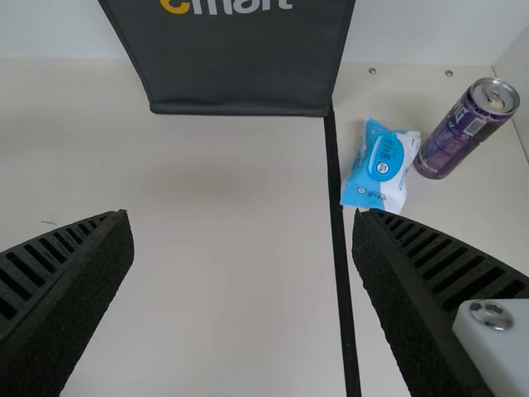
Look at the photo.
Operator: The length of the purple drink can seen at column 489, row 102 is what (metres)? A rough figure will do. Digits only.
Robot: 0.16
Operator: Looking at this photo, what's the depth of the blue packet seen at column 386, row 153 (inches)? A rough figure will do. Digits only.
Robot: 17
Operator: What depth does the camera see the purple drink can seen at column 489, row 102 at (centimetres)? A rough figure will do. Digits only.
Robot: 36
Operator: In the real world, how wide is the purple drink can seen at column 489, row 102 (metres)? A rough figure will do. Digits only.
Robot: 0.05
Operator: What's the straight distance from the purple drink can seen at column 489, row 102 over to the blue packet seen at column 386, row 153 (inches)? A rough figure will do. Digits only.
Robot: 5
